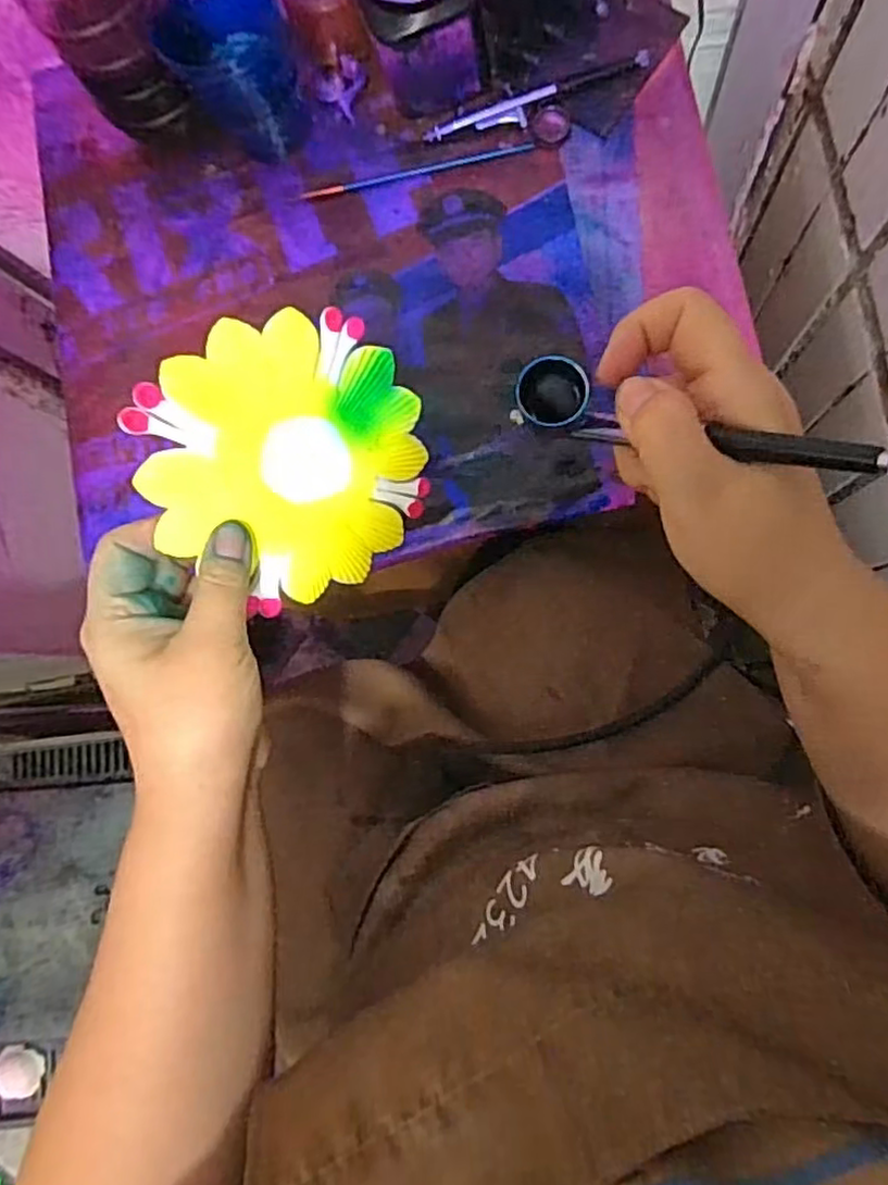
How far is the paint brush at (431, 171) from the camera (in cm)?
45.8
